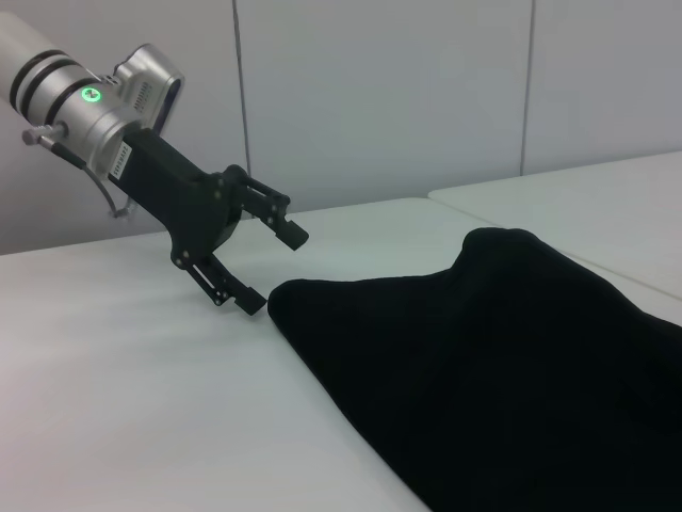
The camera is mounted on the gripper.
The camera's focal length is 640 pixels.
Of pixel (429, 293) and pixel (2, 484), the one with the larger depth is pixel (429, 293).
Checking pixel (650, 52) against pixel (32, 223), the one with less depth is pixel (32, 223).
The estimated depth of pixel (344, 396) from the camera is 38.1 cm.
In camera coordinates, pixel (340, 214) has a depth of 78.6 cm.
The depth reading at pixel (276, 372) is 42.7 cm.
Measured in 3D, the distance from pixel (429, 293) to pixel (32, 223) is 48.2 cm.
